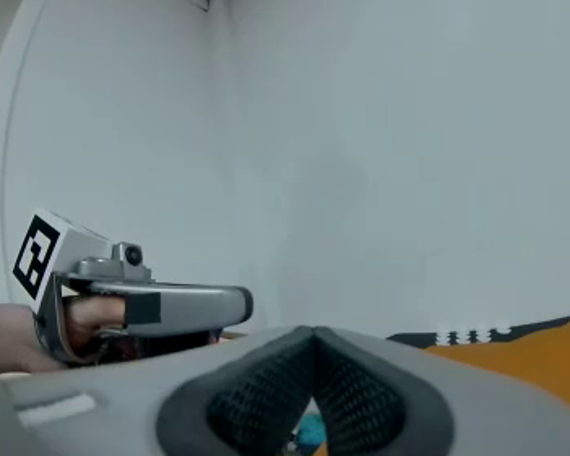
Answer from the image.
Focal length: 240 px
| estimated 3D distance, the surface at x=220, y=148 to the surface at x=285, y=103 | 47 centimeters. |
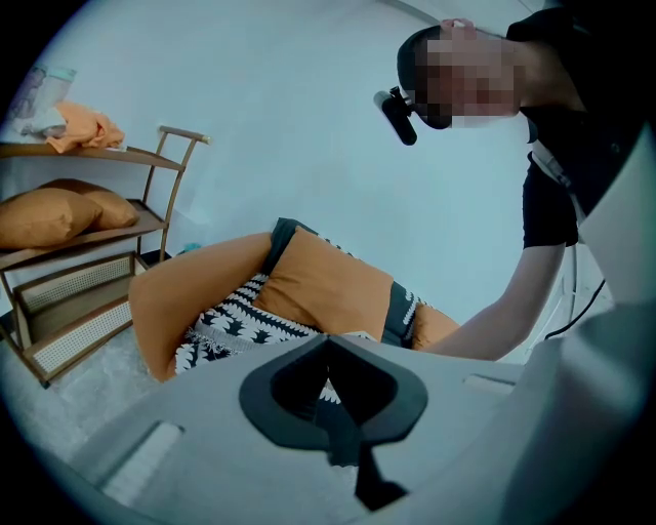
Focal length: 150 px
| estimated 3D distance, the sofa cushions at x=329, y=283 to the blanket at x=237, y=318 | 33 centimeters. |
